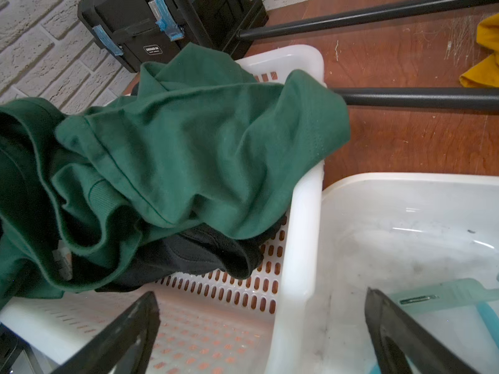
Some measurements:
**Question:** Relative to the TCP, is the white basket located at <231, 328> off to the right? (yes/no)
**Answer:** No

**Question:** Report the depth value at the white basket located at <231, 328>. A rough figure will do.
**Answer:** 18 cm

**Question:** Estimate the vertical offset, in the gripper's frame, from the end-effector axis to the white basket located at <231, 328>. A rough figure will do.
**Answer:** 10 cm down

